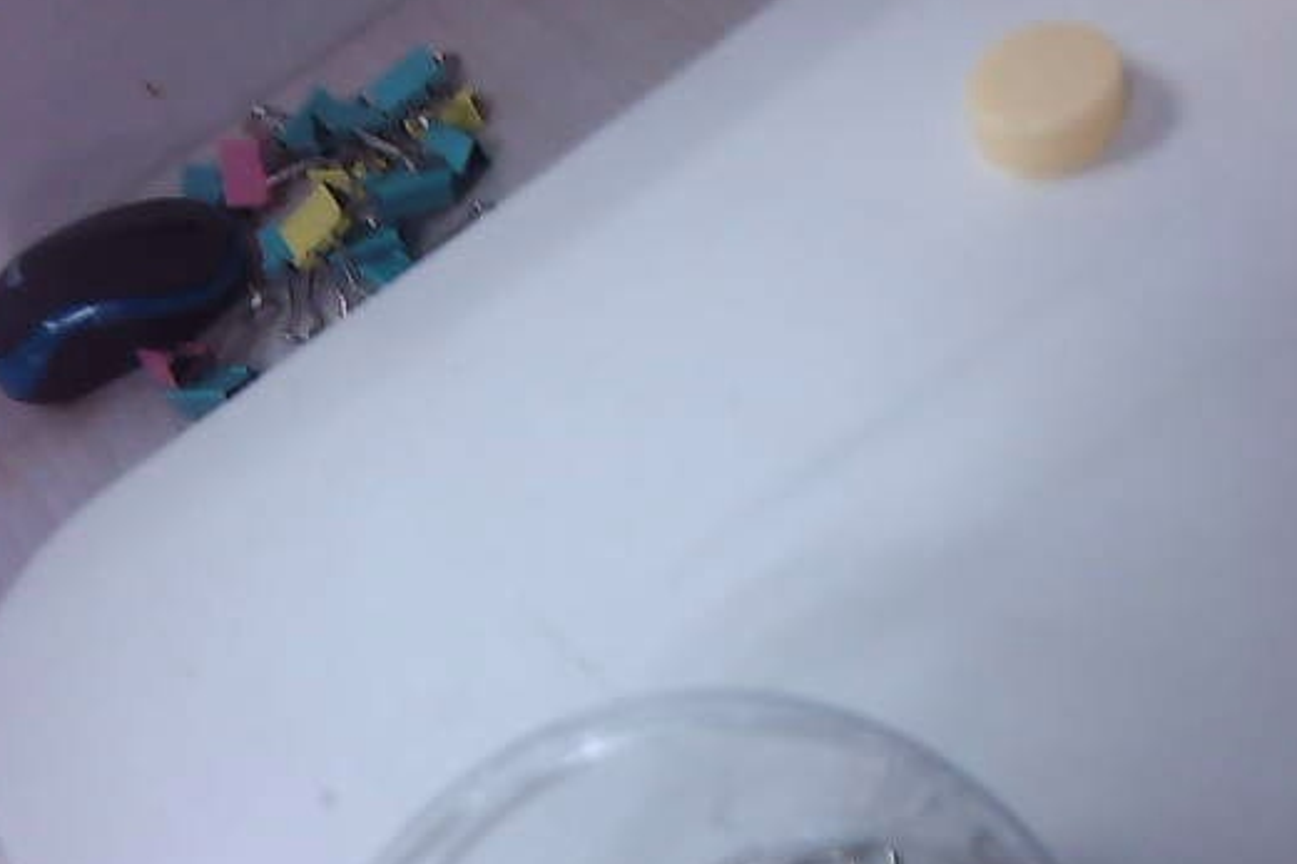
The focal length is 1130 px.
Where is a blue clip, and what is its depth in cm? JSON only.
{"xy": [412, 78], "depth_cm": 41.4}
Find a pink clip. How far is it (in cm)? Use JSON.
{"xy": [245, 190], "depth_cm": 41.3}
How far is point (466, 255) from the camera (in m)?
0.29
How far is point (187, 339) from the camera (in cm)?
38.7
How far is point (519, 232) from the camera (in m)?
0.29
